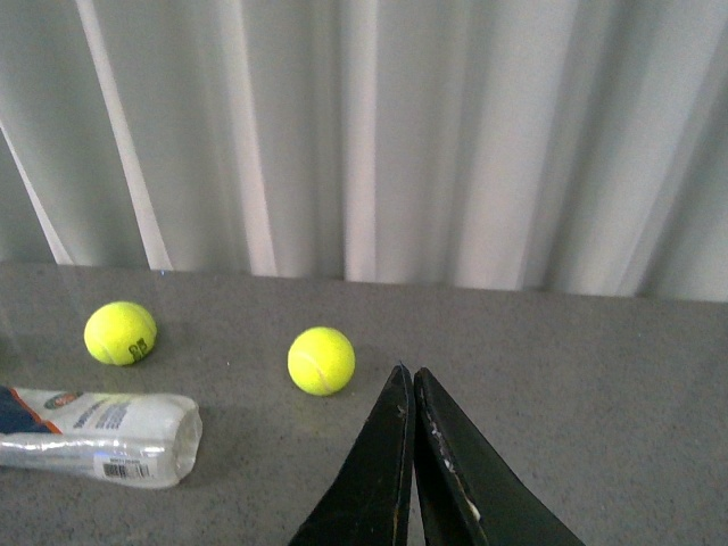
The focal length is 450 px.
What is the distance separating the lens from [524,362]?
0.52m

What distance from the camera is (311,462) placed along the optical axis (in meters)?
0.40

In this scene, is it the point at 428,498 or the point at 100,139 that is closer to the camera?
the point at 428,498

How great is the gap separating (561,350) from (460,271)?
18.3cm

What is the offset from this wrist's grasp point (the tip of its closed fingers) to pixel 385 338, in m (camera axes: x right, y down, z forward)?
(0.017, 0.050, 0.447)

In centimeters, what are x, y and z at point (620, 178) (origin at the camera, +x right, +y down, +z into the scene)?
(32.0, -12.6, 56.2)

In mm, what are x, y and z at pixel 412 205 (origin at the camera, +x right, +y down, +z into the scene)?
(63, -97, 601)

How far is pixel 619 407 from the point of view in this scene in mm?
458

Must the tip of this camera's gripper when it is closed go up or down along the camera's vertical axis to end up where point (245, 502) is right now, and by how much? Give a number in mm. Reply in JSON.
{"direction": "down", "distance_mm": 158}

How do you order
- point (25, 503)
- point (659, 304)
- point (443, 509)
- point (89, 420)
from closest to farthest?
point (443, 509)
point (89, 420)
point (25, 503)
point (659, 304)

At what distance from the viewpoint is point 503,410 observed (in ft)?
1.49

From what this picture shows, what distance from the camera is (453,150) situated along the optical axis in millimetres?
576

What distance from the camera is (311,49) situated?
0.52m

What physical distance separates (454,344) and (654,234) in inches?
12.62

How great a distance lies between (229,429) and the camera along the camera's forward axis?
42.6cm

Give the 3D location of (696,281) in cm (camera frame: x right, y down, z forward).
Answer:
(47.1, 0.4, 63.6)

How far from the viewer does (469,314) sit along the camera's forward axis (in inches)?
23.35

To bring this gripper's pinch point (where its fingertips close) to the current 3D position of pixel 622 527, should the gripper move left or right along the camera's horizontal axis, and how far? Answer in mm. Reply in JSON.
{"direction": "right", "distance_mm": 194}

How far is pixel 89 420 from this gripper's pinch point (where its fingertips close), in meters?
0.33

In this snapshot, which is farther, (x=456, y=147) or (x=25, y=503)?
(x=456, y=147)

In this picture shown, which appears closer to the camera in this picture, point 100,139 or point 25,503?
point 25,503

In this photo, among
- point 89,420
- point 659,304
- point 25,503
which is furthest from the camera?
point 659,304

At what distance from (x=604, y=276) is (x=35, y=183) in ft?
2.57

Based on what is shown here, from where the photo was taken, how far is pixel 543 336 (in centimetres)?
55.8

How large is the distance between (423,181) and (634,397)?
0.35 meters

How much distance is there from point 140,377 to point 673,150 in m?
0.66

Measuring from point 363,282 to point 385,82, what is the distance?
0.896 ft
